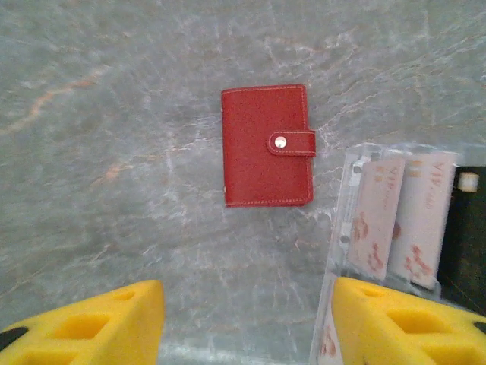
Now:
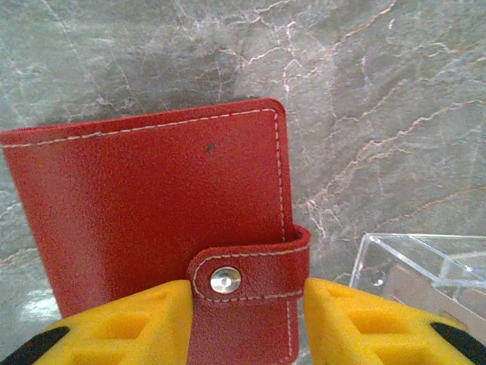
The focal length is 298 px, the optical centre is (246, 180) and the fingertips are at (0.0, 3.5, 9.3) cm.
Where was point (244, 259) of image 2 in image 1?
[288, 133]
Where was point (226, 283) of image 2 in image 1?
[281, 143]
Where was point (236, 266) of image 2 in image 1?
[284, 136]
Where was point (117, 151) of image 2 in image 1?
[251, 96]
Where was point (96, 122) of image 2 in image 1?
[246, 86]
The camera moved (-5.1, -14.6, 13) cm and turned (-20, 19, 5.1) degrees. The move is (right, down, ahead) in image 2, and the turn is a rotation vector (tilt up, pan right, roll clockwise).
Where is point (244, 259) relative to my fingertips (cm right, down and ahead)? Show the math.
Same point in image 1: (288, 133)
Lens distortion: small
With the camera's turn undone = (288, 133) rotated by (20, -19, -5.1) degrees = (176, 13)
Parallax in y = 13 - 259 = -246 px
Pixels from centre = 13 - 180 = -167 px
Depth = (focal length * move down - pixels from centre * move ahead) / parallax = (298 * (-14.6) - (-167) * 13) / (-246) = (-4350.8 - (-2171)) / (-246) = -2179.8 / (-246) = 8.9 cm
Right of the camera = (x - centre x) * depth / focal length = (244 - 246) * 8.9 / 298 = -0.1 cm
Down from the camera = (y - centre y) * depth / focal length = (259 - 180) * 8.9 / 298 = 2.4 cm
Offset = (right, down, depth) - fingertips = (-0.1, 2.4, 8.9) - (0.0, 3.5, 9.3) = (-0.1, -1.1, -0.4) cm
Between the fingers? maybe
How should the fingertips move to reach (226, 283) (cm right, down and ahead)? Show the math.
Same point in image 1: (281, 143)
Lens distortion: small
With the camera's turn undone = (281, 143) rotated by (20, -19, -5.1) degrees = (169, 26)
Parallax in y = 26 - 283 = -257 px
Pixels from centre = 26 - 180 = -154 px
Depth = (focal length * move down - pixels from centre * move ahead) / parallax = (298 * (-14.6) - (-154) * 13) / (-257) = (-4350.8 - (-2002)) / (-257) = -2348.8 / (-257) = 9.1 cm
Right of the camera = (x - centre x) * depth / focal length = (226 - 246) * 9.1 / 298 = -0.6 cm
Down from the camera = (y - centre y) * depth / focal length = (283 - 180) * 9.1 / 298 = 3.1 cm
Offset = (right, down, depth) - fingertips = (-0.6, 3.1, 9.1) - (0.0, 3.5, 9.3) = (-0.6, -0.4, -0.2) cm
Between the fingers? yes
